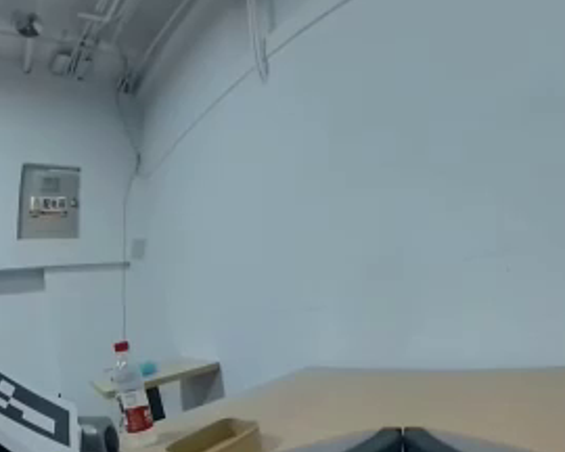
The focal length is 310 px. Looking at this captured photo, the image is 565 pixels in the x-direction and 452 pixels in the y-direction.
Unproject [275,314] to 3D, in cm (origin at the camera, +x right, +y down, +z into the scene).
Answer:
(-4.1, 36.8, 133.8)

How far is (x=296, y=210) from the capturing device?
126.7 centimetres

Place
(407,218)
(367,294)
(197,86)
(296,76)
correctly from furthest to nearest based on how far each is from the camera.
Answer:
(197,86), (296,76), (367,294), (407,218)

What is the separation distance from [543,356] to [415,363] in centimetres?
37.8

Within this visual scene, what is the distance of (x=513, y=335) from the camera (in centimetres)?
61.4

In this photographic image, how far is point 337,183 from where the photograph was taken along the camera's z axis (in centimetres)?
111.4

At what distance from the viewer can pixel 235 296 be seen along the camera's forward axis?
1.574 m

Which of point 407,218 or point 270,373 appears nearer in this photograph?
point 407,218

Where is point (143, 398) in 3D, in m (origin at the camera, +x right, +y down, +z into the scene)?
(-0.325, 0.356, 0.660)

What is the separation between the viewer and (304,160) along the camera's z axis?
1254 millimetres

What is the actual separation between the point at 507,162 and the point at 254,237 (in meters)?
1.076

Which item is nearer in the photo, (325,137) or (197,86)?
(325,137)

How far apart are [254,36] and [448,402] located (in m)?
1.739

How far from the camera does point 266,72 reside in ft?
4.973

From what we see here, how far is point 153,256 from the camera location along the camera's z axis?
2.450 m

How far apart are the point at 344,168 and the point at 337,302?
466mm

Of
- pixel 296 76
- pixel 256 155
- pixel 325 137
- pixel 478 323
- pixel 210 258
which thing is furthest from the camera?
pixel 210 258

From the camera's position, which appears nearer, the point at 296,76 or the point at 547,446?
the point at 547,446

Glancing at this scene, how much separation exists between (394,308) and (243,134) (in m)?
1.115

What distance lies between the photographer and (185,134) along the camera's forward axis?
2144 millimetres

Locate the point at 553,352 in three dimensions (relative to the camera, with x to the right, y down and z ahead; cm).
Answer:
(62.7, 30.0, 52.9)

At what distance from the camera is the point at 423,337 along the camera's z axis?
0.816m

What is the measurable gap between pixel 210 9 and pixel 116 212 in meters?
1.683
